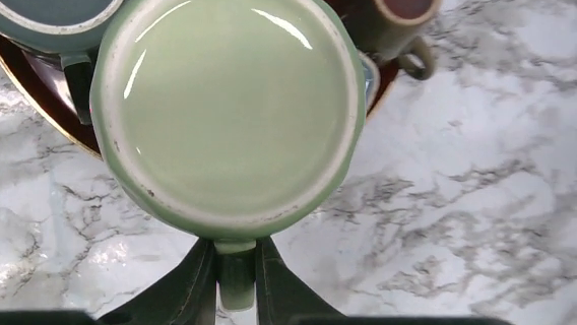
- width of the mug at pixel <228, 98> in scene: 0.074 metres
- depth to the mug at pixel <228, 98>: 0.107 metres
